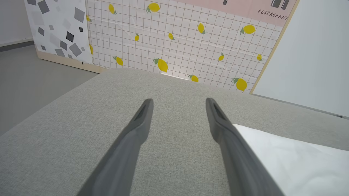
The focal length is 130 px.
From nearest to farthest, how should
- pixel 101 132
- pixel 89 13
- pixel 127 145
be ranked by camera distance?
1. pixel 127 145
2. pixel 101 132
3. pixel 89 13

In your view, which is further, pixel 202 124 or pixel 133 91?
pixel 133 91

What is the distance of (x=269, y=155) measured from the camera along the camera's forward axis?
0.796 ft

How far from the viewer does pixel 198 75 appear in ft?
3.207

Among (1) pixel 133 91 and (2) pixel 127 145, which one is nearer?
(2) pixel 127 145

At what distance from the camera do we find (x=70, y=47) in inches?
40.04

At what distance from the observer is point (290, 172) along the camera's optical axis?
0.220 metres

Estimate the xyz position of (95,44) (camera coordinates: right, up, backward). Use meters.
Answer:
(-0.579, 0.360, -0.978)

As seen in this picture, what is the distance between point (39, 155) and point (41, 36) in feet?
4.218

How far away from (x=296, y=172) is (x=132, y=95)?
371mm

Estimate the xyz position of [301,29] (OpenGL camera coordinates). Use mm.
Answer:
(842, 416, -842)

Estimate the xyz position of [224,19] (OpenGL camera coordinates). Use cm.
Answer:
(29.8, 43.5, -78.2)

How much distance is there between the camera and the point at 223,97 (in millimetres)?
406

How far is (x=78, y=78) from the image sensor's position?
1.024 m

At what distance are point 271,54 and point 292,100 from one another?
0.559 metres

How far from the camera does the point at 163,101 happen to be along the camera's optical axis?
33.6cm

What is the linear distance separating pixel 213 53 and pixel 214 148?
763 millimetres

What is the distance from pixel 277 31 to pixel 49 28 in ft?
5.125

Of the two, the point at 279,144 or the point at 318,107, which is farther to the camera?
the point at 318,107

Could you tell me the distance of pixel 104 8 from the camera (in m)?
0.844

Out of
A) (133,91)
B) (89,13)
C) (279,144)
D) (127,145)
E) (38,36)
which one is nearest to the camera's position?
(127,145)

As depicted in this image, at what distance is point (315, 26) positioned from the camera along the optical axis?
0.819 meters

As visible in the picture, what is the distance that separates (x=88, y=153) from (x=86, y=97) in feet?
0.523
